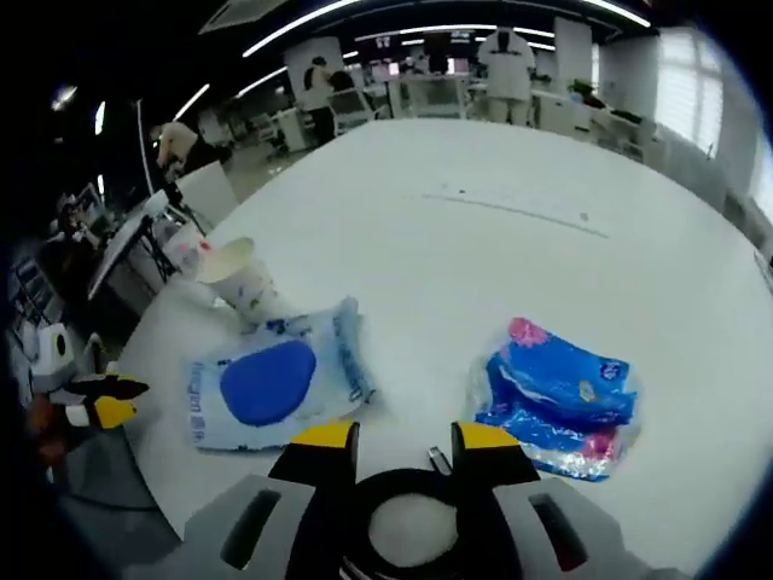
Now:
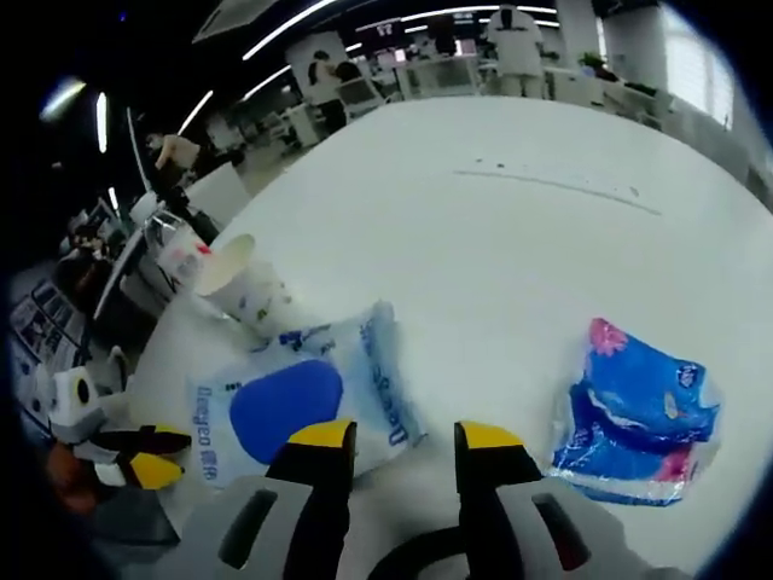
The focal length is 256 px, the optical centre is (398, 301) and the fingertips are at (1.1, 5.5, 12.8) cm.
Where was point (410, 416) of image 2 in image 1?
[365, 382]
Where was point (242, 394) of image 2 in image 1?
[231, 369]
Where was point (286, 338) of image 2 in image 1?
[272, 324]
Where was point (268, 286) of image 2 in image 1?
[261, 281]
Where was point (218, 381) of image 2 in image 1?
[210, 358]
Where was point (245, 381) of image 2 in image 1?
[235, 358]
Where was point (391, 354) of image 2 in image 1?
[355, 339]
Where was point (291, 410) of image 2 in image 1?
[273, 382]
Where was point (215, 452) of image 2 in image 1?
[204, 418]
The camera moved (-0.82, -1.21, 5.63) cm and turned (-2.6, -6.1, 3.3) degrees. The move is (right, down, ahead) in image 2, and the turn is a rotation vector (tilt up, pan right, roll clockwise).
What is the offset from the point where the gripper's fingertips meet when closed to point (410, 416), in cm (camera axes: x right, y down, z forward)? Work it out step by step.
In image 1: (365, 382)
Lens distortion: too large to triangulate
Depth ≈ 12.2 cm
Right of the camera ≈ 0.6 cm
Down from the camera ≈ 5.9 cm
From the fingertips = (right, down, depth) - fingertips = (0.6, 5.9, 12.2) - (1.1, 5.5, 12.8) = (-0.5, 0.4, -0.6) cm
Would the fingertips close on that exact spot? yes
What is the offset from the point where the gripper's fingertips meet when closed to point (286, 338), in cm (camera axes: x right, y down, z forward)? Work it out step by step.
In image 1: (272, 324)
Lens distortion: too large to triangulate
Depth ≈ 20.7 cm
Right of the camera ≈ -9.7 cm
Down from the camera ≈ 3.3 cm
From the fingertips = (right, down, depth) - fingertips = (-9.7, 3.3, 20.7) - (1.1, 5.5, 12.8) = (-10.8, -2.2, 7.9) cm
Would the fingertips close on that exact spot? no
